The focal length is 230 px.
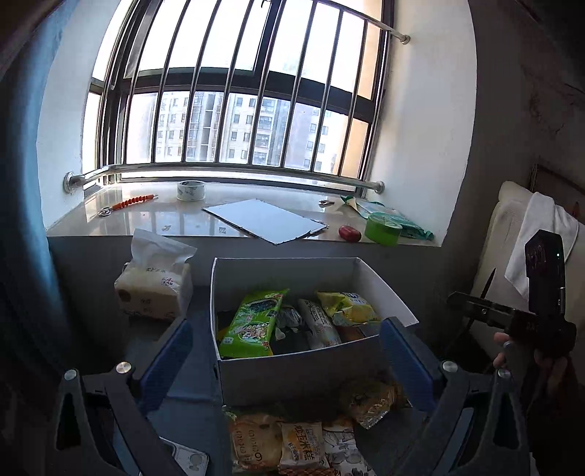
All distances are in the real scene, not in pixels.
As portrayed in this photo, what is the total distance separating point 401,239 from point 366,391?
1.657ft

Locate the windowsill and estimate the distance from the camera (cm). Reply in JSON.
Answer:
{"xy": [183, 220], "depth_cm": 49.0}

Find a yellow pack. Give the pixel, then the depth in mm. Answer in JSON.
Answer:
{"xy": [347, 308], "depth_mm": 363}

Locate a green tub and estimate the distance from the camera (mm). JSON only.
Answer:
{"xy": [383, 229], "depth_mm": 548}

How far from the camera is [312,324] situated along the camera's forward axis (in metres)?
0.377

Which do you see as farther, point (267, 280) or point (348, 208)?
point (348, 208)

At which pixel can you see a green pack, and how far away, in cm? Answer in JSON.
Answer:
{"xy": [252, 324], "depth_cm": 31.8}

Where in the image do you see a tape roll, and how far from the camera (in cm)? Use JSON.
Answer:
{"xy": [191, 190], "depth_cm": 61.9}

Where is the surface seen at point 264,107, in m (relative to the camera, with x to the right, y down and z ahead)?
(-0.090, -0.556, 0.720)

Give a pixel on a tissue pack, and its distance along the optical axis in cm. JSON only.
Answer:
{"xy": [154, 282], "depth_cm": 33.2}

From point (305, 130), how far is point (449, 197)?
1.975ft

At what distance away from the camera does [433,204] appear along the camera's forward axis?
0.695m

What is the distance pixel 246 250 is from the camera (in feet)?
1.512

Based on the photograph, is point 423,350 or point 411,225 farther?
point 411,225

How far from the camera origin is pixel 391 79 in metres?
0.781

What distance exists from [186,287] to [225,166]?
54.6cm

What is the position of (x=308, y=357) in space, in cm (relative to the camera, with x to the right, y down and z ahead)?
(2.2, 11.3, 22.8)

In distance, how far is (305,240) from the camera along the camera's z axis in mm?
498

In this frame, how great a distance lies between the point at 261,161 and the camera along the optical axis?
822mm

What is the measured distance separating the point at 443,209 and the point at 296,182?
636 millimetres

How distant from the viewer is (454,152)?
567 mm

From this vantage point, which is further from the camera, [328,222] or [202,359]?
[328,222]

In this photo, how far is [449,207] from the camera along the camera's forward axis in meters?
0.622
